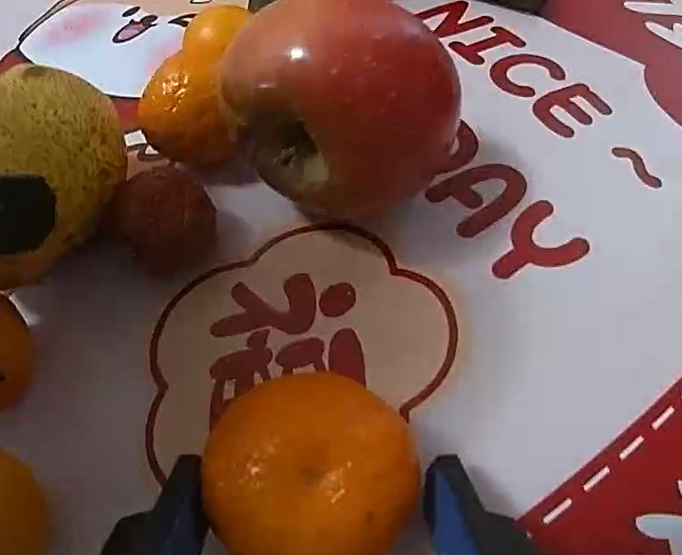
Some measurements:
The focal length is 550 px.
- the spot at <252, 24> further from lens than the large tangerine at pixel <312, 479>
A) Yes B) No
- A
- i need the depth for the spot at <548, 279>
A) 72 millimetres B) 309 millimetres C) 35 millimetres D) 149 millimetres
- D
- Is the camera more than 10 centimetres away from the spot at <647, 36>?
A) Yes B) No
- A
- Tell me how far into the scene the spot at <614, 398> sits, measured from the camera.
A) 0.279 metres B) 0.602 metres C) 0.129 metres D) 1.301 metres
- C
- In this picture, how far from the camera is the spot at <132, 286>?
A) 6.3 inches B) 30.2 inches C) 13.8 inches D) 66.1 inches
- A
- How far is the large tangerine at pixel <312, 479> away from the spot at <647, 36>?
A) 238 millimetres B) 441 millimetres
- A
